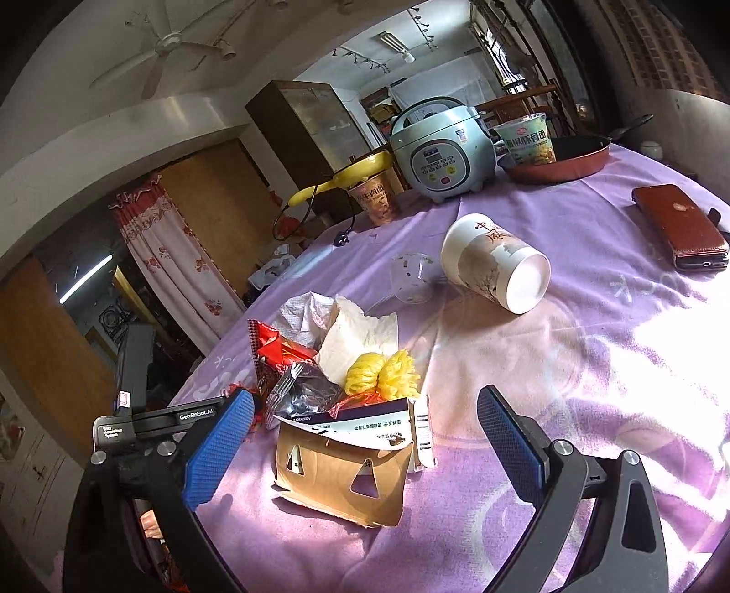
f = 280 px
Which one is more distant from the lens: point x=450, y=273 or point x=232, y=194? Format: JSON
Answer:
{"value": "point x=232, y=194"}
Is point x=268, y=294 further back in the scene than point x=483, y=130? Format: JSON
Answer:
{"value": true}
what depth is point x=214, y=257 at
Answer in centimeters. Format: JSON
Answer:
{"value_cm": 189.9}
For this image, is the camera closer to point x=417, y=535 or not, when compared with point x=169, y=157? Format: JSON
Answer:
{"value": true}
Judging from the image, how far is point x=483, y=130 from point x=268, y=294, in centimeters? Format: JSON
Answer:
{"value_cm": 61.0}
